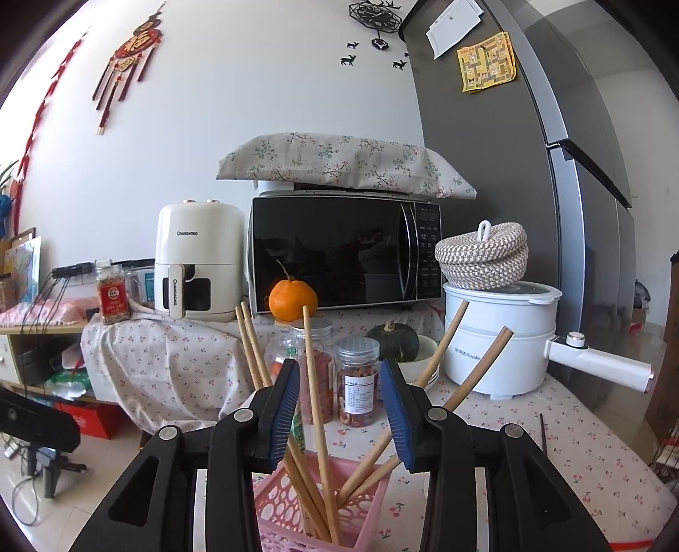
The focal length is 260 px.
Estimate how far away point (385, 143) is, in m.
0.522
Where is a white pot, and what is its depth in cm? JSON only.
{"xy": [524, 307], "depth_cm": 31.4}
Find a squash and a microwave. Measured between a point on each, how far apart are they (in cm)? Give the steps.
Squash: at (291, 294), depth ≈ 41.7 cm
Microwave: at (361, 248), depth ≈ 56.9 cm
Difference in the image plane ≈ 16.3 cm
Depth difference = 56.9 − 41.7 = 15.2 cm
Total distance = √(difference in the image plane² + depth difference²) = √(16.3² + 15.2²) = 22.3 cm
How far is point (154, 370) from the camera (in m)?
0.466
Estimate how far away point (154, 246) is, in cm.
70.7
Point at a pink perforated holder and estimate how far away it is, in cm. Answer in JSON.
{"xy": [279, 514], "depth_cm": 13.5}
